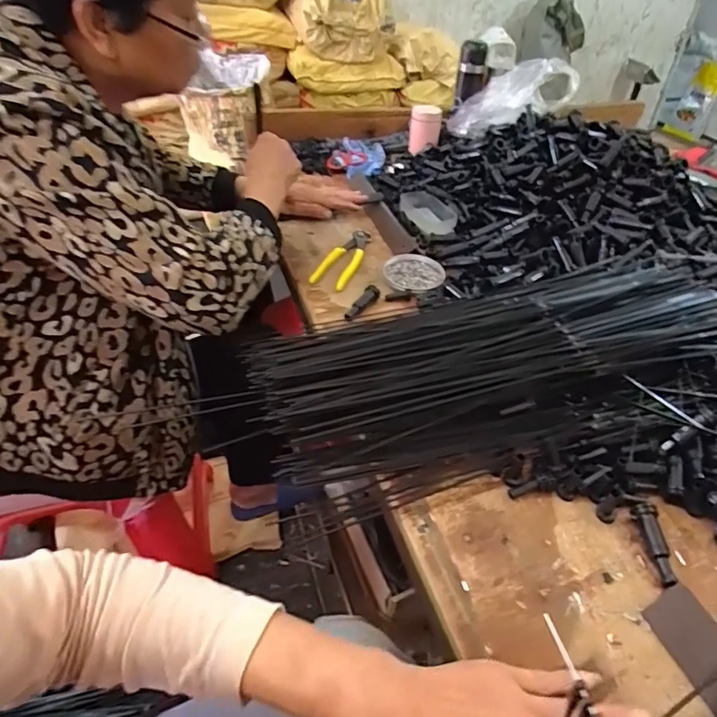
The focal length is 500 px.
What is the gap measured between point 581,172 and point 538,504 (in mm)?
573

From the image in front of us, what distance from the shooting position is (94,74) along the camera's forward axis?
0.588m

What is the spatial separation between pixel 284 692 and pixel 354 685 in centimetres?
4.3

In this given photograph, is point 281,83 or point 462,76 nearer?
point 462,76

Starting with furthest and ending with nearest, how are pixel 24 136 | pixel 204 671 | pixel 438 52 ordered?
pixel 438 52, pixel 24 136, pixel 204 671

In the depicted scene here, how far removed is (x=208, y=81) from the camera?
1.817m

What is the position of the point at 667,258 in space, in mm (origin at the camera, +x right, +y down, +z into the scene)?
(454, -147, 673)

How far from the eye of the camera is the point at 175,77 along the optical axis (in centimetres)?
60.9

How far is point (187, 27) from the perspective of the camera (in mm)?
590

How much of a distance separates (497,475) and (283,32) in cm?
204.0

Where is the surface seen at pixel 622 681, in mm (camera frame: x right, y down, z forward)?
(194, 235, 365)

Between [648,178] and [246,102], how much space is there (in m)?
1.380

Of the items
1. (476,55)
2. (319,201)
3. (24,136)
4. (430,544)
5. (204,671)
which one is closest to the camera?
(204,671)

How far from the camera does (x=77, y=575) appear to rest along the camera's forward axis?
1.227ft

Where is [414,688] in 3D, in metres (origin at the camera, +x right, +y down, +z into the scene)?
(0.038, 0.210, 0.335)

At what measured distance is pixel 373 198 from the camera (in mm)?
893

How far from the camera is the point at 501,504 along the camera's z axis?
471 millimetres

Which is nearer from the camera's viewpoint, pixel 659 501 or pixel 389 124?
pixel 659 501

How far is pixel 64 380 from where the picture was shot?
0.677 m

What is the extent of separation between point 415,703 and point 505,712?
0.205ft

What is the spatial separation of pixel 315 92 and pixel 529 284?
1.675 metres

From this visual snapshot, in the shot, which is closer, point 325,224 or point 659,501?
point 659,501

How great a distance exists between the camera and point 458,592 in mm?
416
